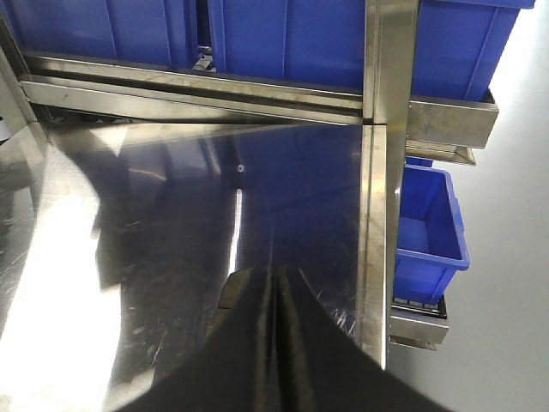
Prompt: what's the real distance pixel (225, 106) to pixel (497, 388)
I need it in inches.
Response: About 39.3 in

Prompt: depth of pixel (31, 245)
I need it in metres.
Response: About 0.484 m

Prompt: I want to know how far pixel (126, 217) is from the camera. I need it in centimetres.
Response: About 51.0 cm

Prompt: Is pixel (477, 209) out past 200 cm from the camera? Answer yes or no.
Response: No

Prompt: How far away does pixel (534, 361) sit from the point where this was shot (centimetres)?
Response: About 114.2 cm

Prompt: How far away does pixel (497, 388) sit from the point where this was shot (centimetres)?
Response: About 108.6 cm

